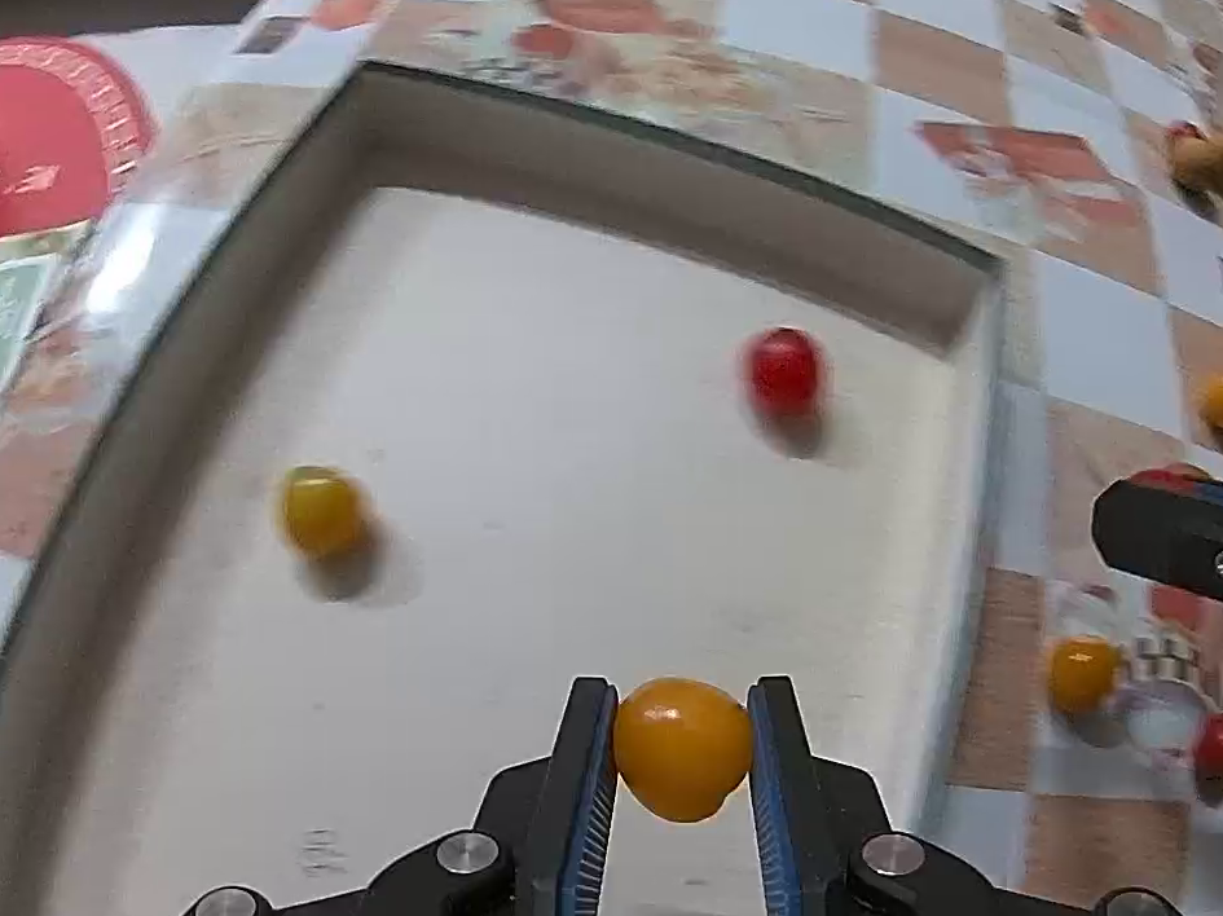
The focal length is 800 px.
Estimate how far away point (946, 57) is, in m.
0.302
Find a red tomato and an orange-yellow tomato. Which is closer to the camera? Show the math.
Red tomato: pixel (779, 356), depth ≈ 20.5 cm
Orange-yellow tomato: pixel (678, 735), depth ≈ 11.0 cm
Depths: 11.0 < 20.5
Closer: orange-yellow tomato
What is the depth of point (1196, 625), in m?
0.224
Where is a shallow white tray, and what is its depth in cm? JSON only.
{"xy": [492, 303], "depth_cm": 22.0}
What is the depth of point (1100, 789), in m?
0.200
